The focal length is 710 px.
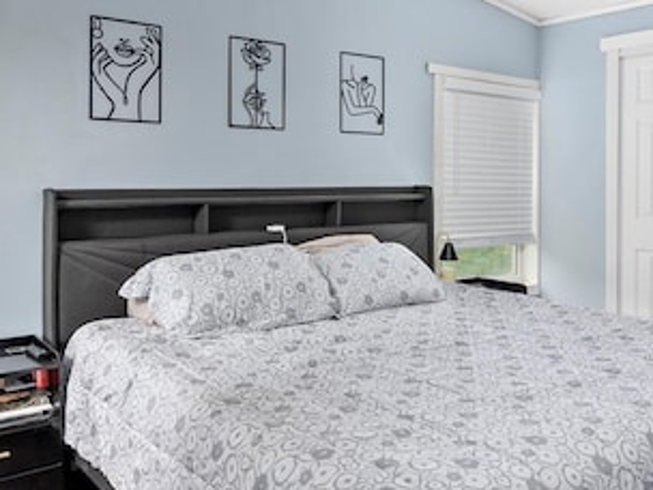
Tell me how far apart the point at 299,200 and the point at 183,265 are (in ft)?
3.16

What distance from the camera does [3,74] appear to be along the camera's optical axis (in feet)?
9.81

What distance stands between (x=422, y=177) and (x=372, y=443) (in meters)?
2.84

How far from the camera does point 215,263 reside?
9.79 ft

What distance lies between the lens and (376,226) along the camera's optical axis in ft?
13.2

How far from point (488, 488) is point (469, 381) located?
688 mm

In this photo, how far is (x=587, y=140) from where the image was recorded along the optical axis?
452cm

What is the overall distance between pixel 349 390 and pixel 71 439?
1267mm

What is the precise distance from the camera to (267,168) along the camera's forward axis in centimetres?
370

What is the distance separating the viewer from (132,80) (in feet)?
10.7

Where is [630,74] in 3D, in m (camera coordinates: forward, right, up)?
(4.24, 1.92, 1.07)

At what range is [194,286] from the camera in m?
2.86

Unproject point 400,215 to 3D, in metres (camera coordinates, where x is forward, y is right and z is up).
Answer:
(4.21, 0.45, 0.18)

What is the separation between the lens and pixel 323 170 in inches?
154

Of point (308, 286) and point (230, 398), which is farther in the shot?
point (308, 286)

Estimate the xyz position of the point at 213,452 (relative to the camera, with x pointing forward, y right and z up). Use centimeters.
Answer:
(186, -27, -51)

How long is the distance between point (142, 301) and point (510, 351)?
4.99 feet

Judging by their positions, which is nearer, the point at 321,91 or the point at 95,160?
the point at 95,160

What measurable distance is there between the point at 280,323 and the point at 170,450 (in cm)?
92

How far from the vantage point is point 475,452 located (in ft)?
5.14

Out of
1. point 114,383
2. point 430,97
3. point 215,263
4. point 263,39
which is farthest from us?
point 430,97

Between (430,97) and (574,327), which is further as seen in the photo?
(430,97)

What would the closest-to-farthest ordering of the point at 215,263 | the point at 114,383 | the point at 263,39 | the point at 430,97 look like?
1. the point at 114,383
2. the point at 215,263
3. the point at 263,39
4. the point at 430,97
